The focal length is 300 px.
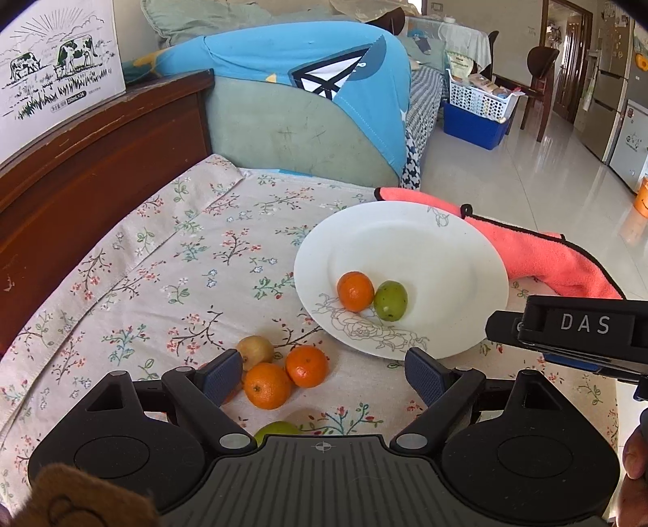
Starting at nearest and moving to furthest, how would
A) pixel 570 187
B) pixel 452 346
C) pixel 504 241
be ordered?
pixel 452 346
pixel 504 241
pixel 570 187

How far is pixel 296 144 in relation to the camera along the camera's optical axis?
0.431 metres

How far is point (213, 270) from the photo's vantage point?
300mm

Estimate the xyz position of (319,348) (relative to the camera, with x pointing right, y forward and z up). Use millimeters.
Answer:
(-5, 236, -54)

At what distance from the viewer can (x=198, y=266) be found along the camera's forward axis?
0.304 metres

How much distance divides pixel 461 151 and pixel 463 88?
397 millimetres

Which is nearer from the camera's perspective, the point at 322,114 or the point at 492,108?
the point at 322,114

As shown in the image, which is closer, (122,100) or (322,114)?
(122,100)

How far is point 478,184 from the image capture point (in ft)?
3.778

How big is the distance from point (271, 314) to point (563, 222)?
1.326 meters

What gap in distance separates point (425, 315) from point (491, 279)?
83 millimetres

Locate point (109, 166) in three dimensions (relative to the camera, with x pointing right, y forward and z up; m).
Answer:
(-0.264, 0.282, 0.138)

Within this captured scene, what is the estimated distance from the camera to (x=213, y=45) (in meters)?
0.348

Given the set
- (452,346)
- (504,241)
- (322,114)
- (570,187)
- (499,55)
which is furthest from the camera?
(499,55)

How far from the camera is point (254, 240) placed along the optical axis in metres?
0.338

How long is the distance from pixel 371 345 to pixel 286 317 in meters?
0.078

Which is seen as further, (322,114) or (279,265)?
(322,114)

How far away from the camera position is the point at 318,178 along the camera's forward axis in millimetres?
442

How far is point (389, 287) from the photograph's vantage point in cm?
24.4

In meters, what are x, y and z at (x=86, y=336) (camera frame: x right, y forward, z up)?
(-0.249, 0.239, -0.059)

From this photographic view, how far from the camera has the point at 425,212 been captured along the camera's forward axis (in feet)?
1.112

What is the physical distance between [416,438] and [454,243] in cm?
28.5

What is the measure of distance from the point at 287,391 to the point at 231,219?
252mm
